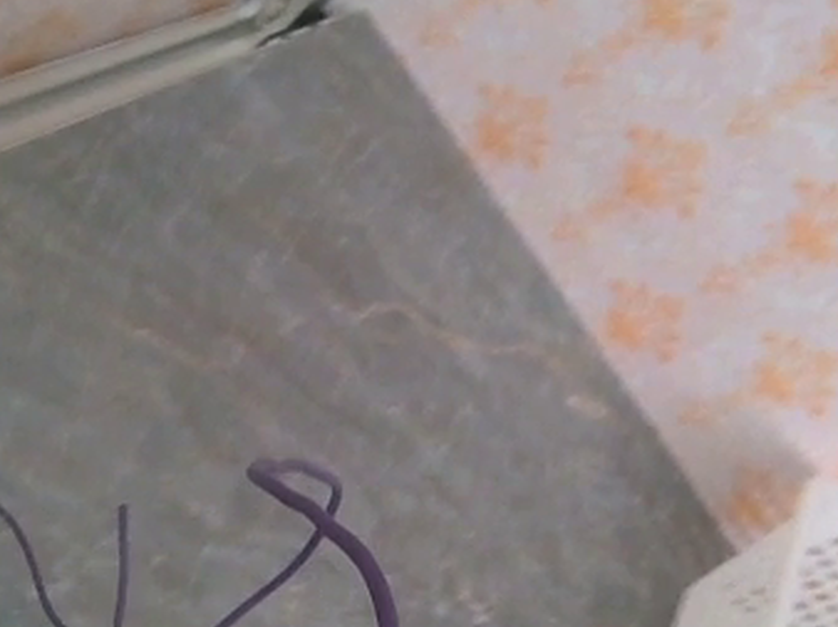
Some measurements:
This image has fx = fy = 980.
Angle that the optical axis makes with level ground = 41 degrees
